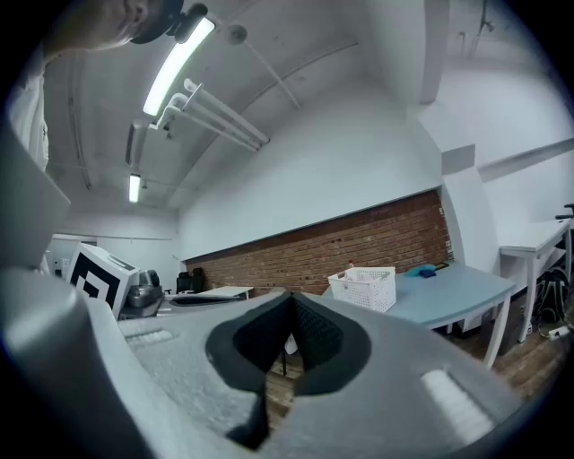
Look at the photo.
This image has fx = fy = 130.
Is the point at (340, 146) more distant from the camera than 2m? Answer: no
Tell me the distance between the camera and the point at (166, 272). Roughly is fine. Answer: 3.1m
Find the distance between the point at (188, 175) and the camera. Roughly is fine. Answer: 2.5m
